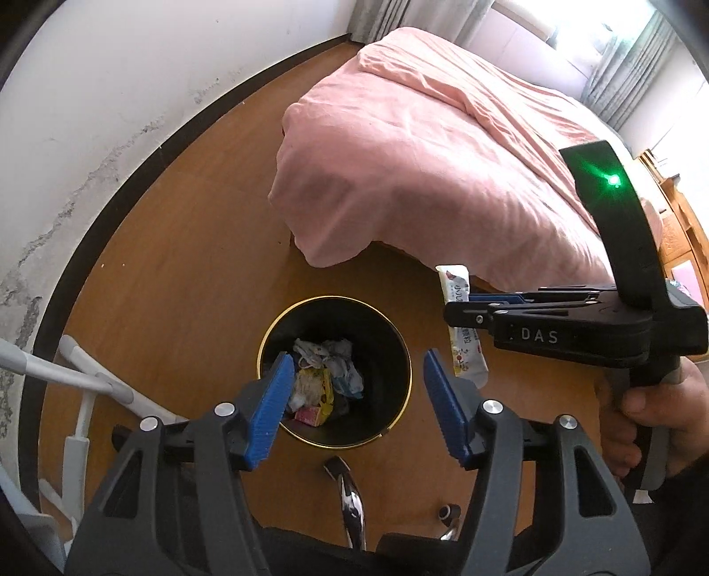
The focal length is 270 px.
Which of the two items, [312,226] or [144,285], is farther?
[144,285]

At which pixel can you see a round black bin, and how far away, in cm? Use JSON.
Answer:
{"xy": [401, 355], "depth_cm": 45.1}

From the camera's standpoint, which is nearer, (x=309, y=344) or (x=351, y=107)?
(x=351, y=107)

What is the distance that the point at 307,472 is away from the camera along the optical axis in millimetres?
521

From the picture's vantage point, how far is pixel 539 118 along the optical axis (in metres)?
1.040

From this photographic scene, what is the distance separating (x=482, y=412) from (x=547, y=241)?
1.619 feet

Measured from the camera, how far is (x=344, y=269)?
76.5 cm

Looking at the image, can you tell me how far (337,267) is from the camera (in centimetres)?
76.0

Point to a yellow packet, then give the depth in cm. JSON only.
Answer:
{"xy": [315, 388], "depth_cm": 54.0}

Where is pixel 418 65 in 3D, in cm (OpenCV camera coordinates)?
(21.7, -76.2, 68.0)

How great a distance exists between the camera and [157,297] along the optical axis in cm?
57.9

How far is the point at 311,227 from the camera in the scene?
474 mm

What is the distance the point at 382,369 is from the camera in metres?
0.529

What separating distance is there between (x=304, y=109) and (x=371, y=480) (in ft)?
2.593

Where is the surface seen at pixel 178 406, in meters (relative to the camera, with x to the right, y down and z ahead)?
(-0.410, 0.273, 0.494)

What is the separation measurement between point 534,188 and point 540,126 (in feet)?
2.781

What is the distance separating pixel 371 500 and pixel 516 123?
1258 mm

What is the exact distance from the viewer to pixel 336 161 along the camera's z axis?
368 millimetres

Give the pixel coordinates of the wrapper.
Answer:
(463, 350)

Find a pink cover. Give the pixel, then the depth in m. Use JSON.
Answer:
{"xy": [426, 150], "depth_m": 0.382}
